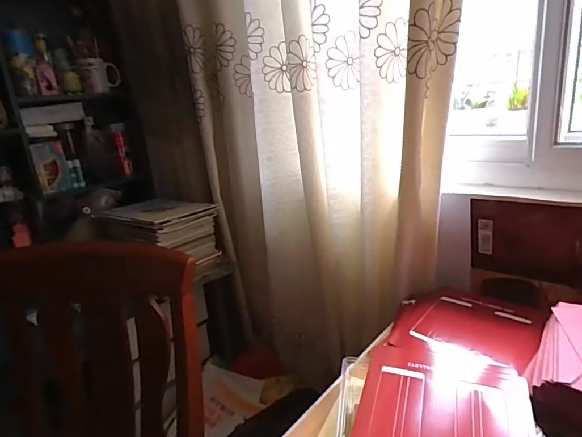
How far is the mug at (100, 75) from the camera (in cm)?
120.7
